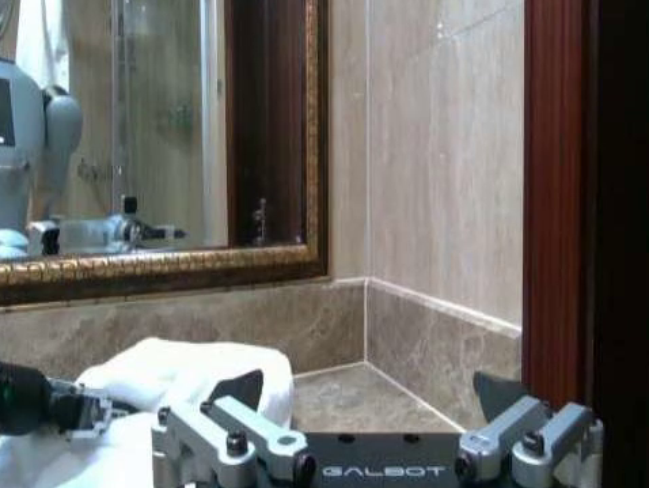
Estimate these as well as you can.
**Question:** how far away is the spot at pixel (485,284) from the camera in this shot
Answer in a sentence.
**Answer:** The z-distance from the camera to the spot at pixel (485,284) is 52.7 centimetres.

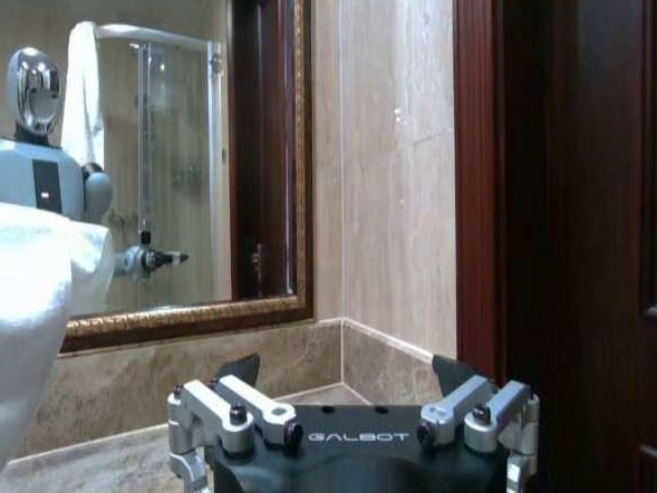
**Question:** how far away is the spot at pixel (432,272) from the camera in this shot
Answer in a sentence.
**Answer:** The z-distance from the camera to the spot at pixel (432,272) is 58.9 centimetres.

